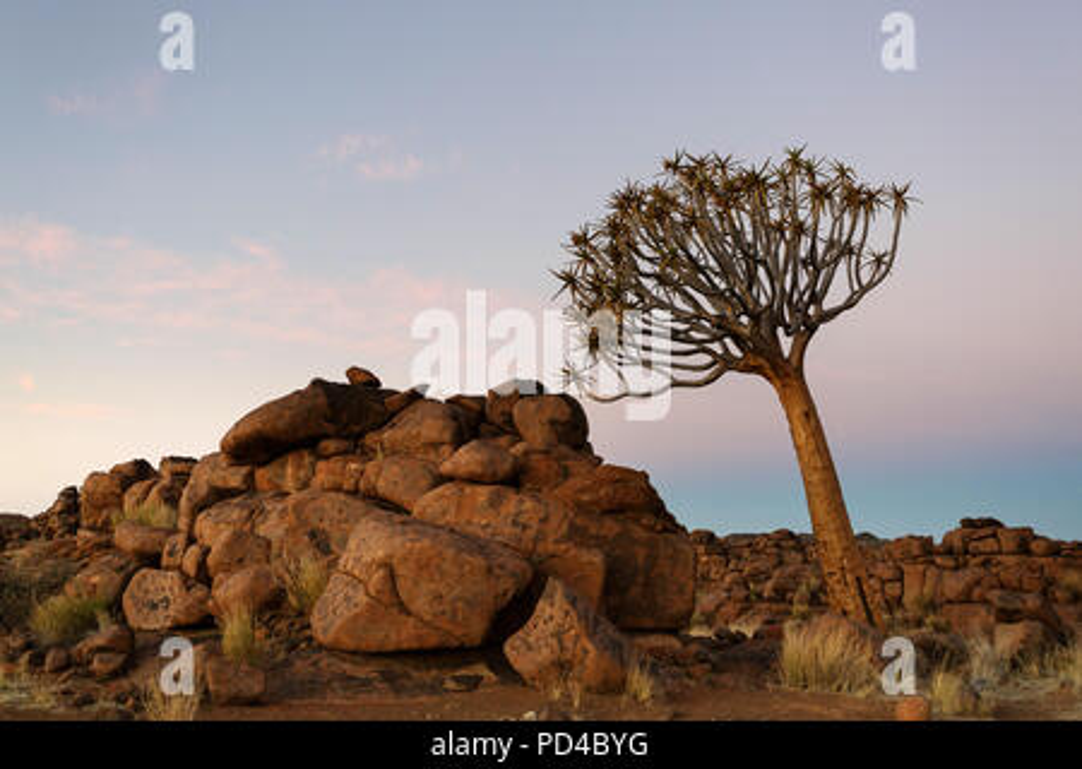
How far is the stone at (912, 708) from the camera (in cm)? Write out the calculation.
Endpoints: (894, 708), (930, 708)
Physical size ≈ 34.4 cm
Apparent size = 930 − 894 = 36 px
Focal length ≈ 900 px
Depth = focal length × physical size / apparent size = 900 × 34.4 / 36 = 860.0 cm
